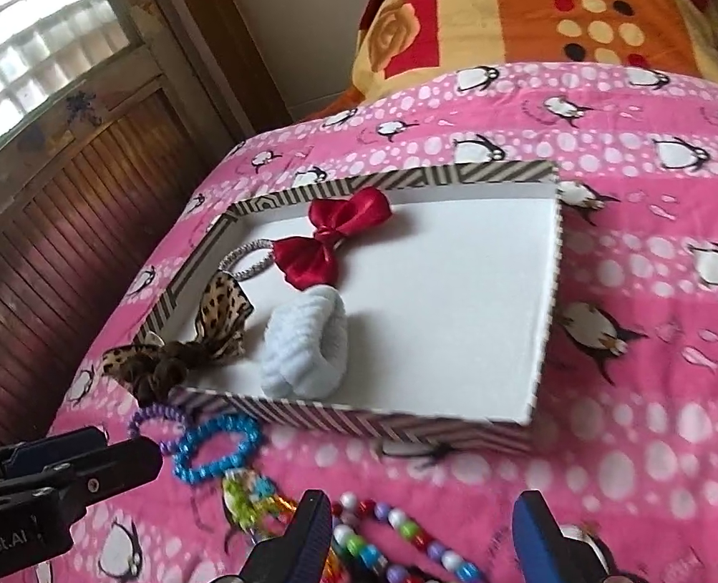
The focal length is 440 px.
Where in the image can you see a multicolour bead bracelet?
(411, 556)

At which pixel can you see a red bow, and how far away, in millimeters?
(333, 236), 368 millimeters

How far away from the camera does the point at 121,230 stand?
651 millimetres

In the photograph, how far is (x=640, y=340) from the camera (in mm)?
216

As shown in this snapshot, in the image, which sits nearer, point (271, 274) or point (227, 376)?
point (227, 376)

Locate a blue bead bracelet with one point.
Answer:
[217,447]

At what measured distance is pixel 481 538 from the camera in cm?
17.4

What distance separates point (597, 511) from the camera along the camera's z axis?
161 mm

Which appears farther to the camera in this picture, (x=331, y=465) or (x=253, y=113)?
(x=253, y=113)

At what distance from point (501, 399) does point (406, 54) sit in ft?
1.662

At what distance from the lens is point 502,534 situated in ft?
0.562

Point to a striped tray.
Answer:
(546, 311)

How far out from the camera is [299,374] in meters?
0.242

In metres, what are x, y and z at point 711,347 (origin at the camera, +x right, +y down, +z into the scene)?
(0.200, 0.021, 0.193)

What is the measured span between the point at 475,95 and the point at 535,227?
0.231 metres

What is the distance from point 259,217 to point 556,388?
1.166ft

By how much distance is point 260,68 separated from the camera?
851mm

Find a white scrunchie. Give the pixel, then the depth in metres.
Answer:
(304, 352), 0.242 metres

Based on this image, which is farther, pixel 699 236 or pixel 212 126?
pixel 212 126

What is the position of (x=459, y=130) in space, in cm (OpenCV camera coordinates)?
(9.9, -17.3, 43.5)

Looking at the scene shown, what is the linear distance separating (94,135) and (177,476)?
1.877 feet

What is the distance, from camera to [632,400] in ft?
0.633
